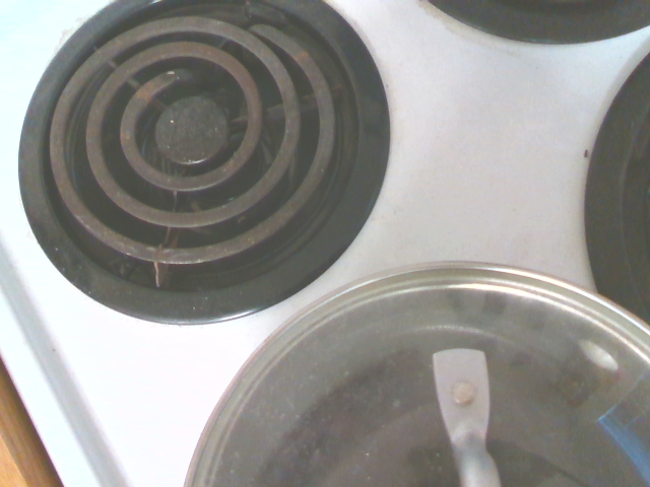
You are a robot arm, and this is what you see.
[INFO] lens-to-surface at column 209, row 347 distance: 28.2 cm
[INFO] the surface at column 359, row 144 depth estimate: 29.4 cm
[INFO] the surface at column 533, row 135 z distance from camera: 29.3 cm
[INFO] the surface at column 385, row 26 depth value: 31.1 cm
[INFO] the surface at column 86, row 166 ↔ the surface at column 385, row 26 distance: 16.3 cm
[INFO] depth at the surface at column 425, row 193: 29.1 cm
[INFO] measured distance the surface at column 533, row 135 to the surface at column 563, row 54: 4.4 cm
